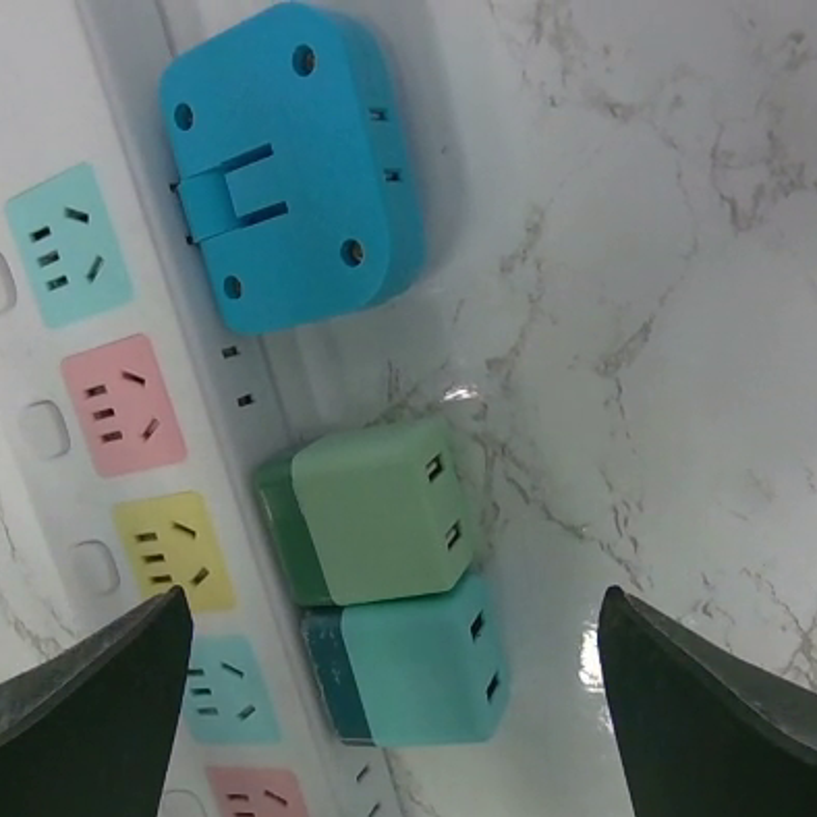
Packing a shelf left to right in the order shown in the photo, does the teal cube plug at 413,668 go in after or before the blue plug at 285,123?
after
If the items were numbered upward starting from the bottom of the picture, which of the teal cube plug at 413,668 or the green cube at 372,498 gets the larger number?
the green cube
Which side of the teal cube plug at 413,668, right or left in the camera view, faces away from the blue plug at 285,123?
right
